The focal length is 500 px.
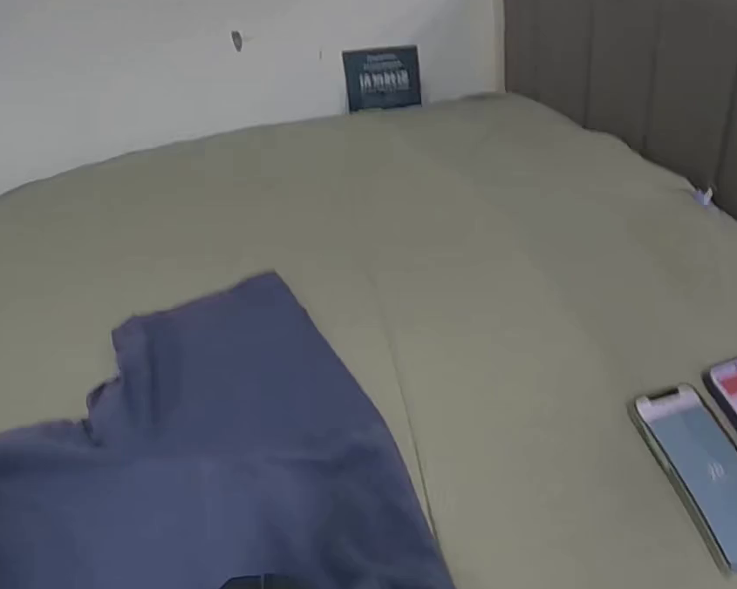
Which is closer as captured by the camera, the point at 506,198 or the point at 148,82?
the point at 506,198

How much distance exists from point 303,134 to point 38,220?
0.488 meters

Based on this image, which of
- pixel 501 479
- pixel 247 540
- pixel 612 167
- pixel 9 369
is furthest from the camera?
pixel 612 167

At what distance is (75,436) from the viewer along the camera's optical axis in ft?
0.998

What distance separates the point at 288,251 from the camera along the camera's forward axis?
511mm

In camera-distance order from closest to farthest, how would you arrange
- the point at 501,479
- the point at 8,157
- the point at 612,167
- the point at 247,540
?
the point at 247,540
the point at 501,479
the point at 612,167
the point at 8,157

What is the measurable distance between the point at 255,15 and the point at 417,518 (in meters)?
1.027

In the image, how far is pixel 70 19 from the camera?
816mm

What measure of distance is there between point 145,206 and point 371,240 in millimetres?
353

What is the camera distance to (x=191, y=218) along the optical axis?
1.975ft

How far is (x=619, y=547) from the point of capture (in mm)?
249

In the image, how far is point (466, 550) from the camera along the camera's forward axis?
25.2cm

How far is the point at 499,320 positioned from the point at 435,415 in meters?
0.120

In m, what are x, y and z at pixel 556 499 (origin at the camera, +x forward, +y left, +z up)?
(0.278, -0.121, -0.120)

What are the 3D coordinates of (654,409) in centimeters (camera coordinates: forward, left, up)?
(33.1, -21.8, -7.5)

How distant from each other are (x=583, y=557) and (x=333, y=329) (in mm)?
254

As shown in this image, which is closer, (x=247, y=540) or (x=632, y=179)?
(x=247, y=540)

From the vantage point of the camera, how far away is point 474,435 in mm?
319

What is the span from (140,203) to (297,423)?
509 millimetres

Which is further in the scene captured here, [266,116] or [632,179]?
[266,116]

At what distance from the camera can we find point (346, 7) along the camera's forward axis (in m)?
0.988

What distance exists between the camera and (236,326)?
402 millimetres

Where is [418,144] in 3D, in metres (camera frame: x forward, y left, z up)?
(0.773, -0.084, 0.238)
